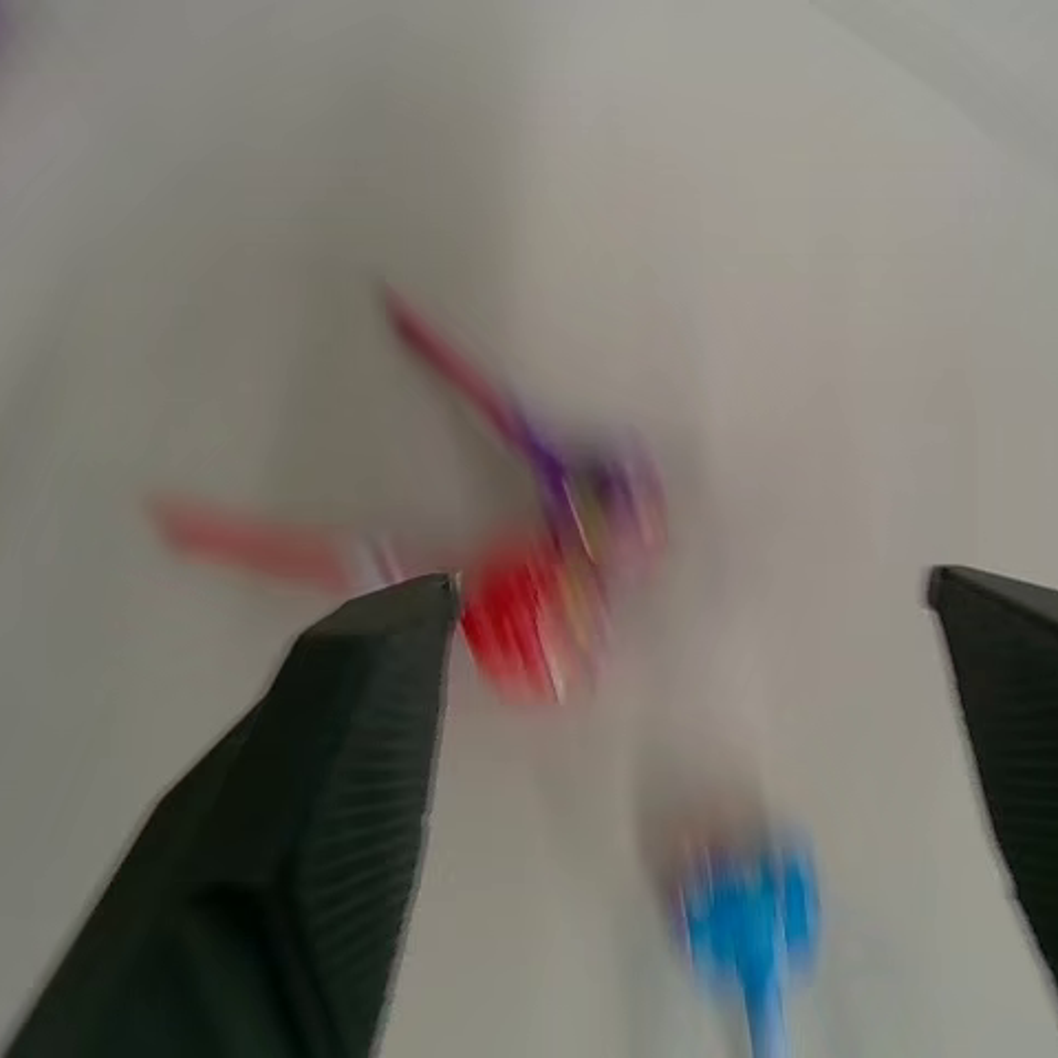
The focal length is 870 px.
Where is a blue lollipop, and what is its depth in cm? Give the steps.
Location: (746, 922)
Edges: (684, 945), (816, 945)
Span in the image = 816 - 684 = 132 px
Real span ≈ 2.2 cm
Depth = focal length · real span / span in the image = 870 · 2.2 / 132 = 14.5 cm
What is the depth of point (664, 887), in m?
0.15
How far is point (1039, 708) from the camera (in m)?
0.08
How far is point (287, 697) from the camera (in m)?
0.07
